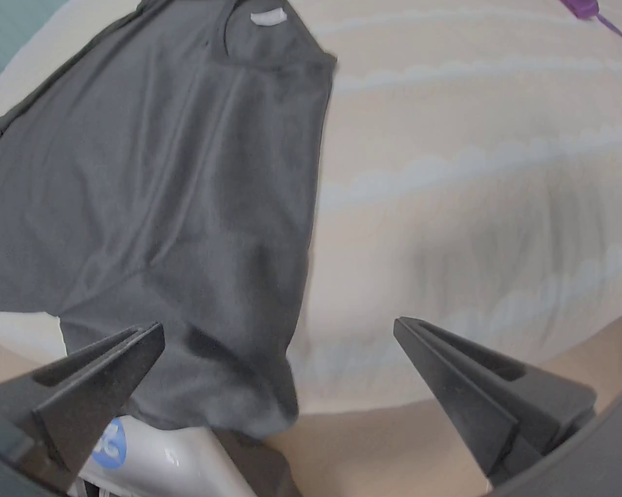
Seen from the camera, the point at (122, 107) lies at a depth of 167 mm.
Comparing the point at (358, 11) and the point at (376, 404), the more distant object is the point at (358, 11).
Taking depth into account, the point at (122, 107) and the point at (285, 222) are 197 mm apart.
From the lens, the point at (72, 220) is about 143 mm away.
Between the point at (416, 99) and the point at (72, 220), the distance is 262 mm.
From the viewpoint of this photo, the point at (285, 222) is 127 mm away.
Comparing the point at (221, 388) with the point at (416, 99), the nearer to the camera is the point at (221, 388).
